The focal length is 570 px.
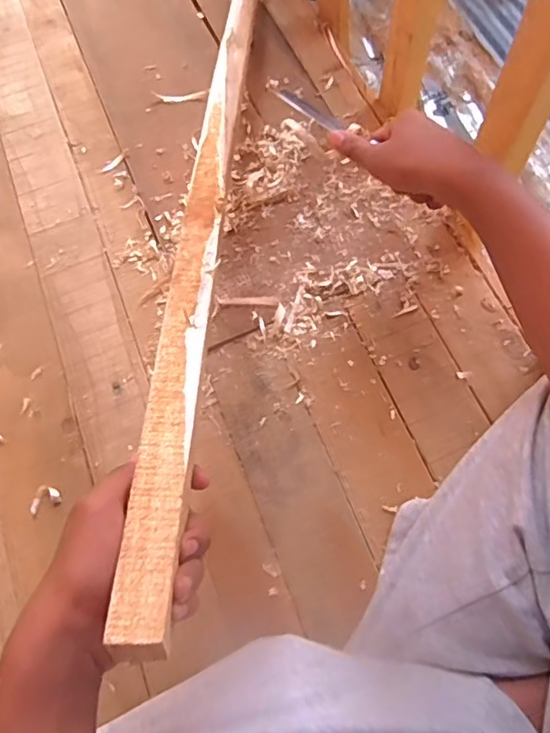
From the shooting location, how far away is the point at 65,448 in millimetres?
628

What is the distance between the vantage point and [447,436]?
0.612m

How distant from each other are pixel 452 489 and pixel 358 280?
0.898ft

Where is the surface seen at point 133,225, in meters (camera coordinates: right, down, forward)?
(-0.181, -0.182, 0.716)

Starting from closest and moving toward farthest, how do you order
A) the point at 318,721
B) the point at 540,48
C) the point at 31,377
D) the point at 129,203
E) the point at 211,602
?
the point at 318,721 → the point at 540,48 → the point at 211,602 → the point at 31,377 → the point at 129,203

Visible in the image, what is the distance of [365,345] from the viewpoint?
65.2 cm

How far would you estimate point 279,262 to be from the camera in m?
0.687

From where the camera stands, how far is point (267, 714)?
1.379 feet

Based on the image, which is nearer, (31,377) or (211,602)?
(211,602)

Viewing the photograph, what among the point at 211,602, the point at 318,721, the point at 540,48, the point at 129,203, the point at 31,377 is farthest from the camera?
the point at 129,203

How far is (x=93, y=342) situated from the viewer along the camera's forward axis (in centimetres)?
66.7

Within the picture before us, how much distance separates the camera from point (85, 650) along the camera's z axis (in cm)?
32.6

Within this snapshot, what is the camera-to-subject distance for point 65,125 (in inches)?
30.88

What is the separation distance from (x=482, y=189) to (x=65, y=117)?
632 mm

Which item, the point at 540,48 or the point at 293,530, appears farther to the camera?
the point at 293,530

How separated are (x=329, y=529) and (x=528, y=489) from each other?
0.746 feet

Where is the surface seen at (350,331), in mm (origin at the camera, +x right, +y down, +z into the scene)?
(88, -42, 655)

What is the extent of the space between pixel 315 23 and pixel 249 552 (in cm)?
75.1

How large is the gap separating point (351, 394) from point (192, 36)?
617 mm

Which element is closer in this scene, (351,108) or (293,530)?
(293,530)

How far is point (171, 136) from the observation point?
2.465ft

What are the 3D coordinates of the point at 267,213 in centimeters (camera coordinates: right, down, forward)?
(-1.0, -19.6, 70.8)

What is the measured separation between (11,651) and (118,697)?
269 mm
